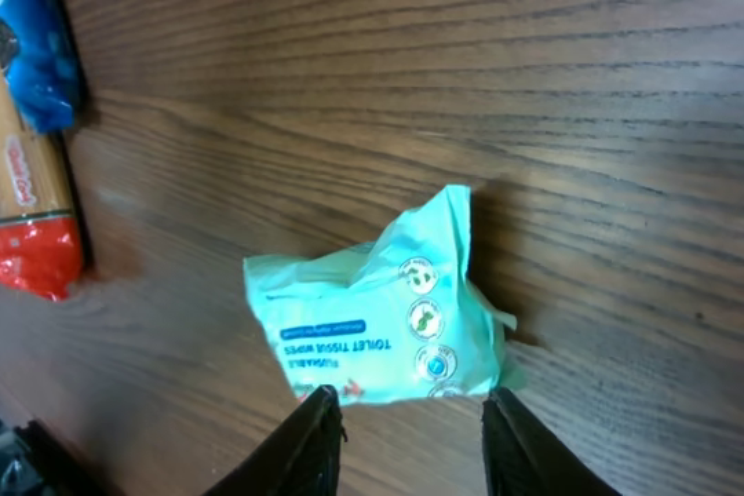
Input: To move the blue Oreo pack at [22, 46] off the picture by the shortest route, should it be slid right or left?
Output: left
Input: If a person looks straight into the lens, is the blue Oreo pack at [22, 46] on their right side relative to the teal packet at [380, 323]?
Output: yes
